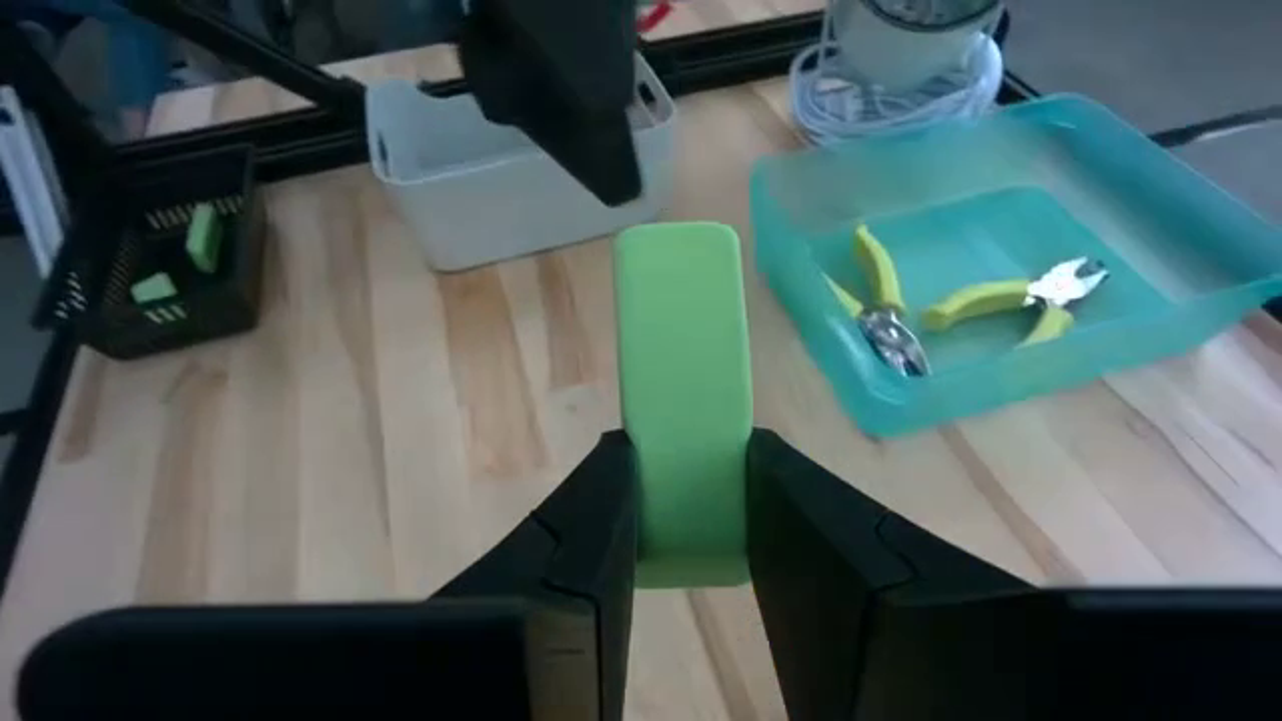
Operator: What's your best estimate of how long the green block at pixel (678,269) is in inches? Roughly is fine.
Robot: 2
Operator: Planning a pinch grasp: is the green block at pixel (678,269) narrower than the 1.6 in finger gap? Write 1 for yes and 0 for no.
Robot: 1
Operator: From the camera, how far is the teal tray at pixel (994,197) in inches? Roughly is fine.
Robot: 19
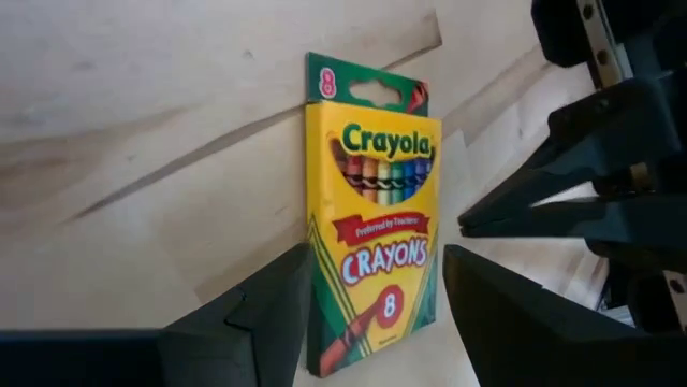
Operator: What's your best estimate of how long the mid-table crayon box at pixel (373,149) is in inches? Roughly is fine.
Robot: 5
Operator: From the camera, how far is the mid-table crayon box at pixel (373,149) in inches? Roughly is fine.
Robot: 5
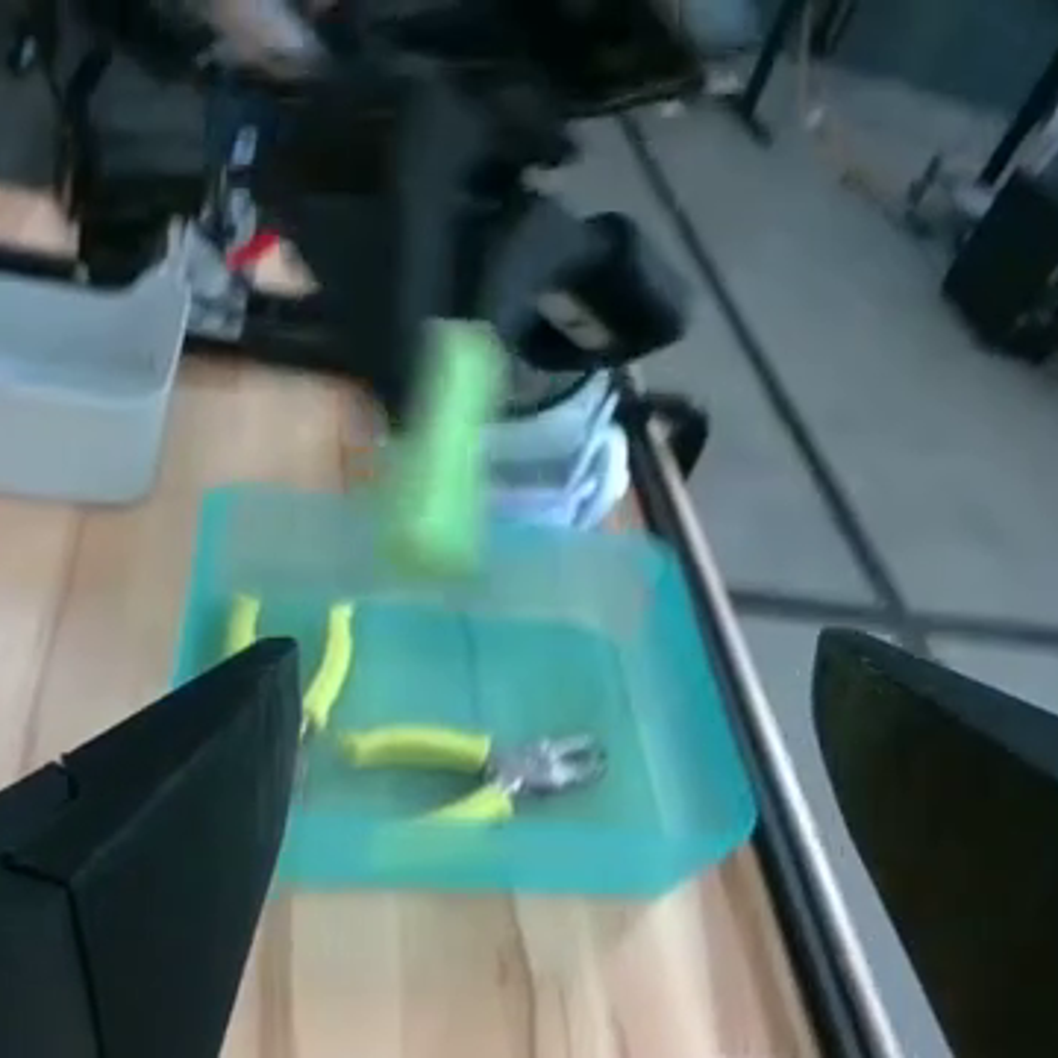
Operator: From the camera, how far is the green Ticonderoga eraser at pixel (436,465) in inches? Roughly is fine.
Robot: 8
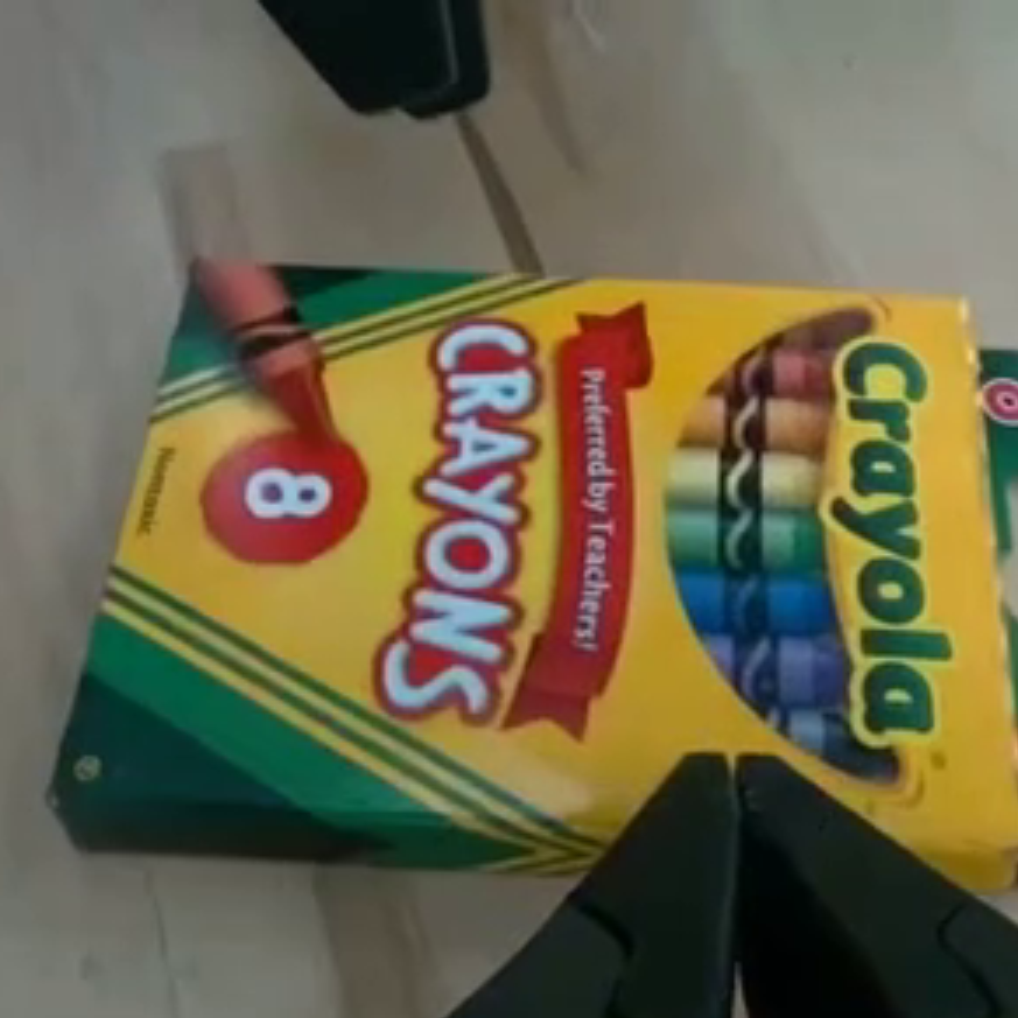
Operator: From the camera, how far is the yellow-and-green crayon box at pixel (557,536) in inches? Roughly is fine.
Robot: 5
